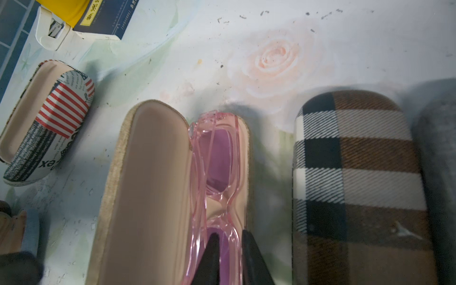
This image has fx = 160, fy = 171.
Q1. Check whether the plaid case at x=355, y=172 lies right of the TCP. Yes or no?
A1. Yes

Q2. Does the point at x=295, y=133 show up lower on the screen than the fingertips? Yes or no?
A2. No

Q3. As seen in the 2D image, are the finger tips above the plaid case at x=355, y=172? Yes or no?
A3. No

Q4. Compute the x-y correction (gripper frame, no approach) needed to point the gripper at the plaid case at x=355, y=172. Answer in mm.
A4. 67 right, 38 up

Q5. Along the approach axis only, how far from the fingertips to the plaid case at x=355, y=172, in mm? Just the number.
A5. 9

